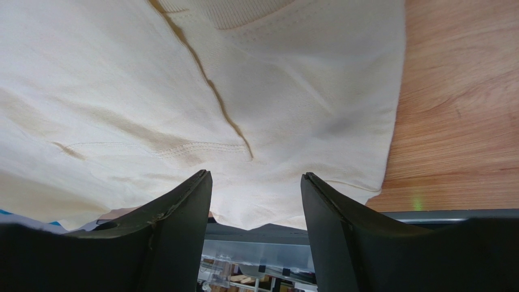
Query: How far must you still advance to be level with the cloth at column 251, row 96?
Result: Roughly 0.03 m.
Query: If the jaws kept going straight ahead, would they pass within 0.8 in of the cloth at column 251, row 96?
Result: no
